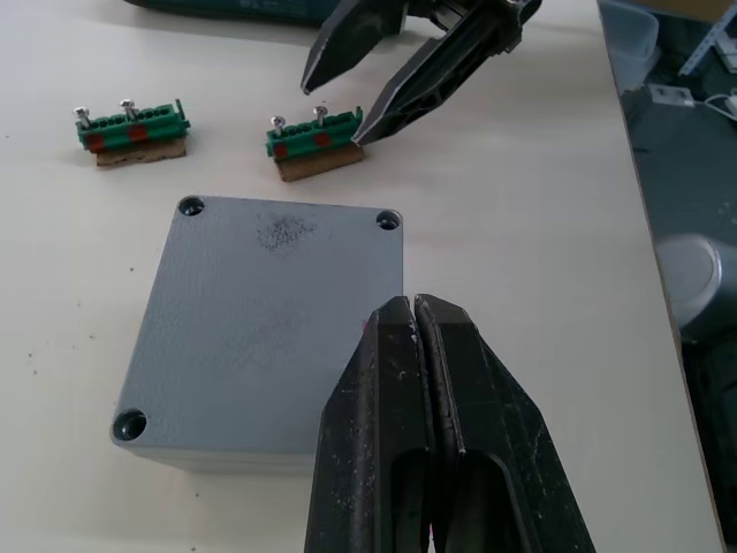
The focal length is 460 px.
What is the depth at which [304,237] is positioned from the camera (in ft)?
0.439

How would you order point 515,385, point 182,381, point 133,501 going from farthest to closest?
point 133,501 → point 182,381 → point 515,385

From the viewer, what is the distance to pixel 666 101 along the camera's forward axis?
41.00 inches

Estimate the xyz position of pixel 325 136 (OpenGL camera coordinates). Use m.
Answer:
(-0.021, 0.066, -0.215)

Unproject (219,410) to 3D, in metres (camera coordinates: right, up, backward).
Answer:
(-0.036, -0.033, -0.109)

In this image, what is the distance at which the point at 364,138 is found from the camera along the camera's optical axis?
0.198m

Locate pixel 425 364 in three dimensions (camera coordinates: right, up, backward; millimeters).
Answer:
(9, -14, -72)

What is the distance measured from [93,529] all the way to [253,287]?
9.6 cm

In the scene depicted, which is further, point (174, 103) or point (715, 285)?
point (715, 285)

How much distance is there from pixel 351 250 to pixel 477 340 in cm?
6.7

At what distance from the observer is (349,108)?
0.243m

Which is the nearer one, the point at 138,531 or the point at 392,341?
the point at 392,341

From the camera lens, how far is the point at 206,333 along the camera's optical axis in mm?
118

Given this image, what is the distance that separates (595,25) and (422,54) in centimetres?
19.6

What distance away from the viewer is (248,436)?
106mm

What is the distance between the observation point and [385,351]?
7.0 cm

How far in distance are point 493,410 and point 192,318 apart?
8.6 centimetres

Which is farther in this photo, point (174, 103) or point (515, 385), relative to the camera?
point (174, 103)

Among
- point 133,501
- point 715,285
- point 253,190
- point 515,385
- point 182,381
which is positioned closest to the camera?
point 515,385

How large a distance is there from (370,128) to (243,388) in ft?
0.413

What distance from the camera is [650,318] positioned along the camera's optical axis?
19.4 cm

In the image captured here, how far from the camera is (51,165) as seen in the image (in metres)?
0.218
